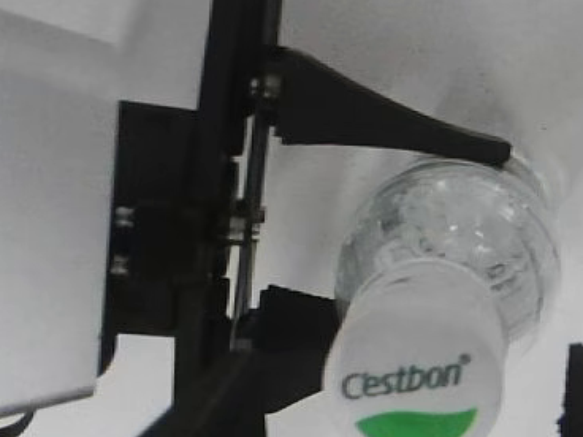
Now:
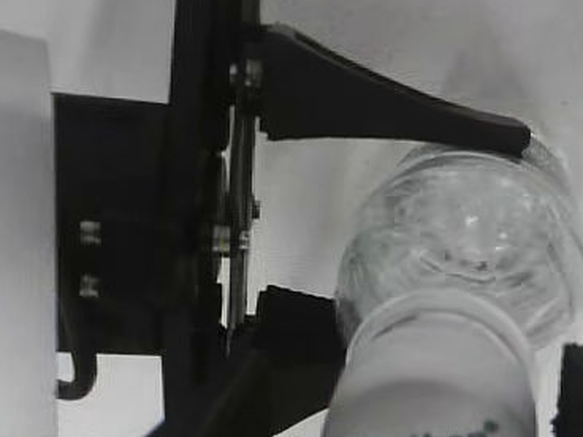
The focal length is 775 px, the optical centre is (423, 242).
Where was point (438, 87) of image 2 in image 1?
[430, 111]
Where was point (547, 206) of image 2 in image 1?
[525, 211]
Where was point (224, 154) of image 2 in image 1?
[239, 159]
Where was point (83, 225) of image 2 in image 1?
[118, 210]
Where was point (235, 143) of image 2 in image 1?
[251, 148]
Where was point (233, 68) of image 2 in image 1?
[254, 82]
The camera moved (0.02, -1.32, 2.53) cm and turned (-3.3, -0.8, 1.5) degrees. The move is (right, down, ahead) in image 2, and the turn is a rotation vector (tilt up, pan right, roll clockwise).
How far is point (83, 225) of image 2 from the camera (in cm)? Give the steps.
Match in image 1: (118, 210)
Lens distortion: small
Without the rotation = (118, 210) rotated by (3.3, 0.8, -1.5) degrees = (128, 173)
Shift in y = 173 - 225 = -52 px
Pixels from centre = 173 - 242 = -69 px
Depth = (focal length × move down - pixels from centre × move ahead) / shift = (775 × (-1.32) - (-69) × 2.53) / (-52) = (-1023 - (-174.57)) / (-52) = -848.43 / (-52) = 16.3 cm
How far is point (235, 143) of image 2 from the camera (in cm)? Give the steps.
Match in image 1: (251, 148)
Lens distortion: small
Without the rotation = (251, 148) rotated by (3.3, 0.8, -1.5) degrees = (258, 107)
Shift in y = 107 - 143 = -36 px
Pixels from centre = 107 - 242 = -135 px
Depth = (focal length × move down - pixels from centre × move ahead) / shift = (775 × (-1.32) - (-135) × 2.53) / (-36) = (-1023 - (-341.55)) / (-36) = -681.45 / (-36) = 18.9 cm
